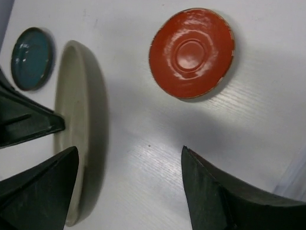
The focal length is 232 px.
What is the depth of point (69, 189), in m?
0.13
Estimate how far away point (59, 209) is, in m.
0.12
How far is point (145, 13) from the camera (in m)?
0.37
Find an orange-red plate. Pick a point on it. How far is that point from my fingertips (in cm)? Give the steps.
Where the fingertips would meet: at (128, 153), depth ≈ 14.9 cm
Orange-red plate: at (192, 52), depth ≈ 31.5 cm
Forward = object depth − fingertip depth = 31.5 − 14.9 = 16.6 cm
Right of the fingertips ≈ 8.1 cm
Down from the fingertips ≈ -11.7 cm
Distance = √(forward² + right² + down²) = √(16.6² + 8.1² + (-11.7)²) = 21.9 cm
